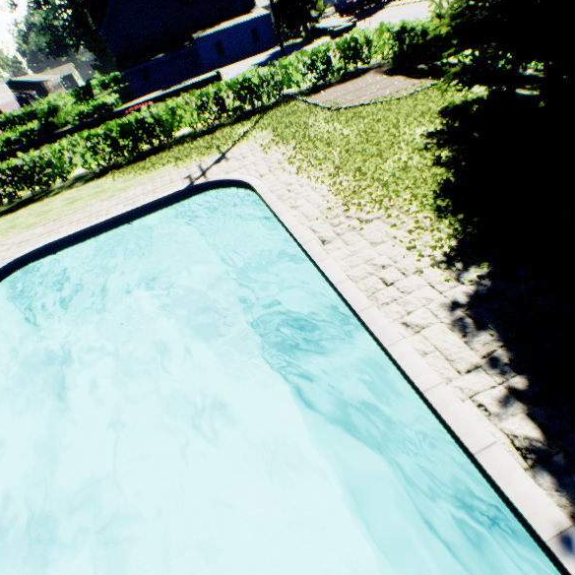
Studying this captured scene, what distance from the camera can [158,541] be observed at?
578 centimetres

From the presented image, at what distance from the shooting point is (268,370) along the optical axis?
811 centimetres

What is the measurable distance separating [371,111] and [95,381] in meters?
13.8

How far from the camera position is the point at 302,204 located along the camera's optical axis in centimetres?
861

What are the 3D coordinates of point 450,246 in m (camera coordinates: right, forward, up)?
(3.01, 5.74, 0.74)

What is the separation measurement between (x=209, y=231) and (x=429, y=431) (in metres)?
11.1

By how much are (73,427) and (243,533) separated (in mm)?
5893

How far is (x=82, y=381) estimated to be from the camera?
391 inches

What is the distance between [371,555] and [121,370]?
8303 millimetres

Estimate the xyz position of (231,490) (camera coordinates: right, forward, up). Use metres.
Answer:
(-1.08, 6.08, -3.99)

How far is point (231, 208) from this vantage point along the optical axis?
1242cm

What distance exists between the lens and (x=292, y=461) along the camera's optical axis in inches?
243

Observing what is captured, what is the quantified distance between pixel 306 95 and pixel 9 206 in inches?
667

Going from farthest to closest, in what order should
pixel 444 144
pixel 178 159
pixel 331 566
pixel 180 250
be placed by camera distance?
pixel 178 159 > pixel 180 250 > pixel 444 144 > pixel 331 566

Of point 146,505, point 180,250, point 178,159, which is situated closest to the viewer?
point 146,505

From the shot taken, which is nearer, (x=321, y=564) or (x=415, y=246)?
(x=321, y=564)

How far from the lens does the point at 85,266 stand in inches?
484

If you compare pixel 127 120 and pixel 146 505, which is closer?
pixel 146 505

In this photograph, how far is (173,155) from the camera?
1576 cm

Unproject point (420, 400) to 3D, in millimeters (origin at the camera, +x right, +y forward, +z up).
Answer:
(1861, 4281, -1571)

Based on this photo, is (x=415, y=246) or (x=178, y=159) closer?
(x=415, y=246)

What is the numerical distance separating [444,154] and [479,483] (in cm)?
790

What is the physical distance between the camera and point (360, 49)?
60.4ft
